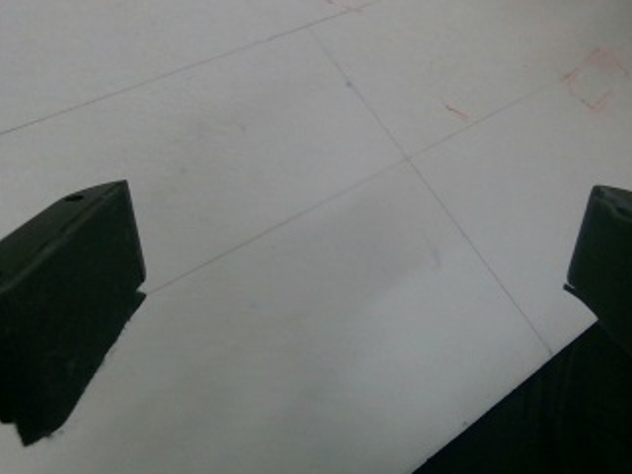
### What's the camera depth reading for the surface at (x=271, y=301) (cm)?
approx. 17.2 centimetres

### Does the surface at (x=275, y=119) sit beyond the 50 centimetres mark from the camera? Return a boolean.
false

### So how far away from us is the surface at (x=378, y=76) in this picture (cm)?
approx. 22.2 centimetres

